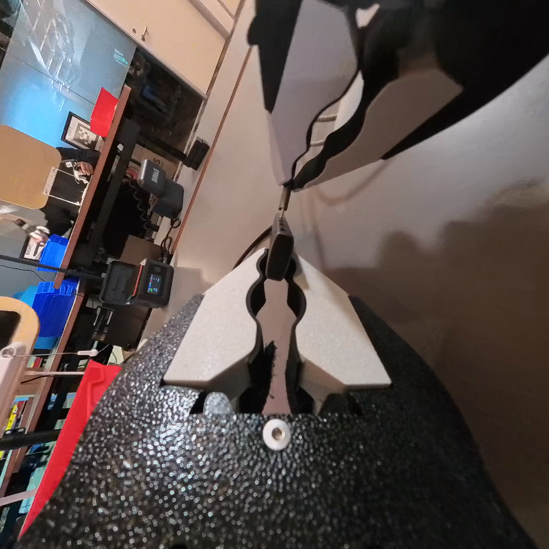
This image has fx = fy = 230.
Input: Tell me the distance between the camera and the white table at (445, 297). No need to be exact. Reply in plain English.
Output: From the lens, the white table at (445, 297) is about 119 millimeters away.
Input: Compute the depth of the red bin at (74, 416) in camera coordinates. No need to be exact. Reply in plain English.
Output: From the look of it, the red bin at (74, 416) is 227 millimeters from the camera.
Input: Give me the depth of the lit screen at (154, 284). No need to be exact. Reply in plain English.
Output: From the lens, the lit screen at (154, 284) is about 389 millimeters away.
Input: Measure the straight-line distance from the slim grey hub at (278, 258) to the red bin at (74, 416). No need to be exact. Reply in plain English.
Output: The red bin at (74, 416) lies at a distance from the slim grey hub at (278, 258) of about 278 millimeters.
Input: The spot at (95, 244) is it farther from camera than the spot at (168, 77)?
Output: nope
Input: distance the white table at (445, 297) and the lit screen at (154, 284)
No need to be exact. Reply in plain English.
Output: From the white table at (445, 297) to the lit screen at (154, 284) it is 397 millimeters.
